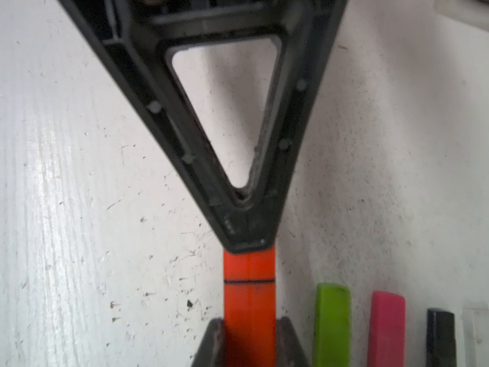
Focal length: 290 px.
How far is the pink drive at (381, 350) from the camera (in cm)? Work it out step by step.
Actual size ~ 2.1 cm
Edge pixels: (368, 350), (404, 352)
Size in pixels = sqrt((404 - 368)**2 + (352 - 350)**2) = 36 px
Distance = focal length * actual size / size in pixels = 290 * 2.1 / 36 = 16.9 cm
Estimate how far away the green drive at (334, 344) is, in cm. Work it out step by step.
Actual size ~ 2.1 cm
Edge pixels: (314, 344), (349, 345)
Size in pixels = sqrt((349 - 314)**2 + (345 - 344)**2) = 35 px
Distance = focal length * actual size / size in pixels = 290 * 2.1 / 35 = 17.4 cm
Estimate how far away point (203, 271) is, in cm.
16.4
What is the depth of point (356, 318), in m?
0.18
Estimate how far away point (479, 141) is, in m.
0.23
